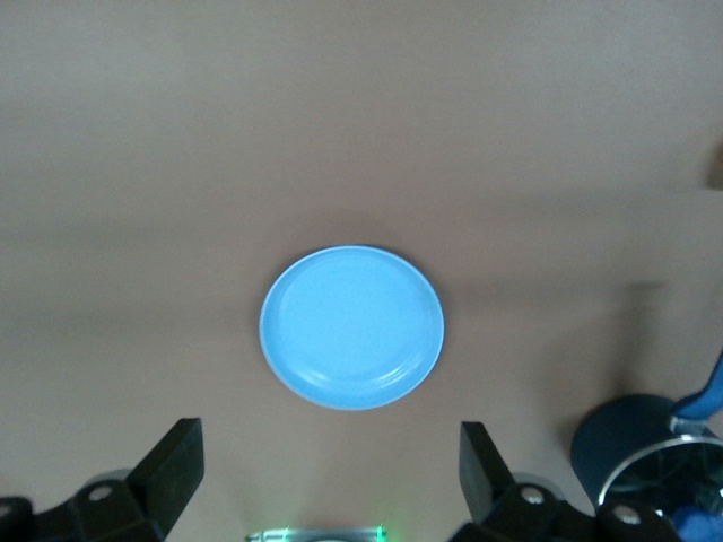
Depth comparison of the spot at pixel (x=268, y=452) and the spot at pixel (x=58, y=176): the farther is the spot at pixel (x=268, y=452).
The spot at pixel (x=268, y=452) and the spot at pixel (x=582, y=461) are 15.1 inches apart.
Of the spot at pixel (x=582, y=461) and the spot at pixel (x=133, y=171), the lower depth value goes to the spot at pixel (x=133, y=171).
Between the spot at pixel (x=58, y=176) and the spot at pixel (x=545, y=92), the distance is 19.2 inches.
Along the camera's viewing axis, the spot at pixel (x=537, y=76) is 16.0 inches out.
By my estimate, the spot at pixel (x=321, y=254) is 18.1 inches from the camera.
